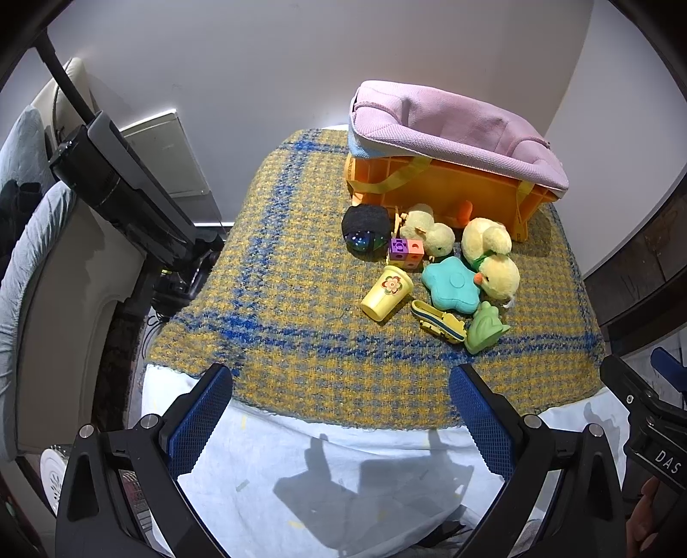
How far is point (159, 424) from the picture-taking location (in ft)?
0.206

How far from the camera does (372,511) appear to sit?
0.676 ft

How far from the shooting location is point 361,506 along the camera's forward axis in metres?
0.209

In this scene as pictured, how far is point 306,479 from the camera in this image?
222 mm

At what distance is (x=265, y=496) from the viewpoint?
0.685 ft

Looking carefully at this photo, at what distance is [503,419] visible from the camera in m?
0.068

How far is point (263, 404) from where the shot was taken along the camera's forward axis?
24.9 centimetres
